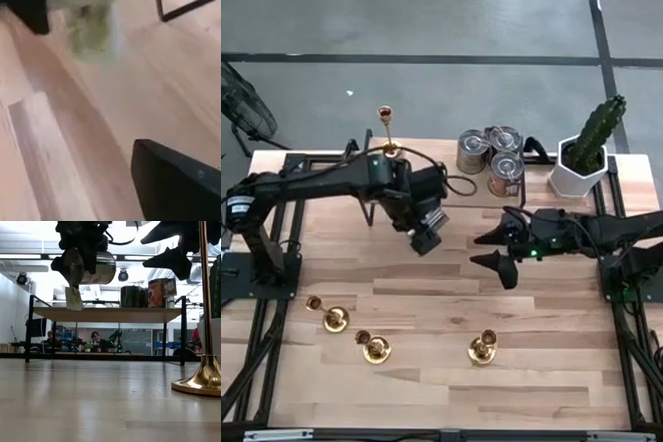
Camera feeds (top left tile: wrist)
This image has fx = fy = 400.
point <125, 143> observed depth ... 371 mm.
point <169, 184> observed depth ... 93 mm.
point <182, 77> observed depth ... 406 mm.
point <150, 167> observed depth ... 101 mm.
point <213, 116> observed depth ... 372 mm.
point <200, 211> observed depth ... 83 mm.
